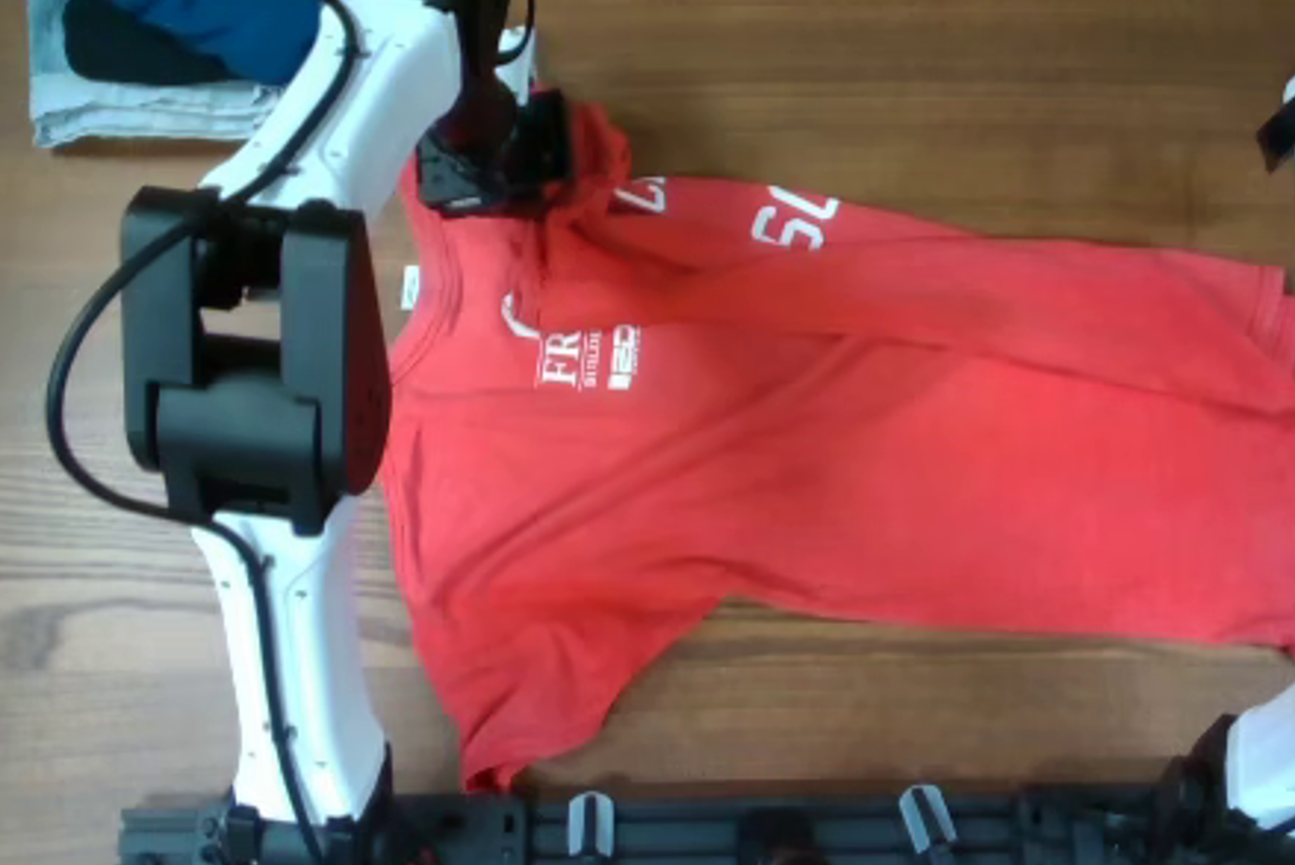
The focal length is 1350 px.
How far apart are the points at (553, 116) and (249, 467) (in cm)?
37.4
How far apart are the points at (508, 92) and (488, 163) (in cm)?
4.6
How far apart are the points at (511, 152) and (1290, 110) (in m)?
0.465
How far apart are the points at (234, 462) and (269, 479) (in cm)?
1.7
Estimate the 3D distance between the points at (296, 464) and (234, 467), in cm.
2.8
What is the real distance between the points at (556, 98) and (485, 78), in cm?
12.8
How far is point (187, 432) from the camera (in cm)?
54.9
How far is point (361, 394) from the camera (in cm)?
55.6
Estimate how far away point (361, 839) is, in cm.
67.7
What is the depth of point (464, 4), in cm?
69.0
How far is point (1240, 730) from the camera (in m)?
0.687
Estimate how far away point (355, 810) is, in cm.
67.3
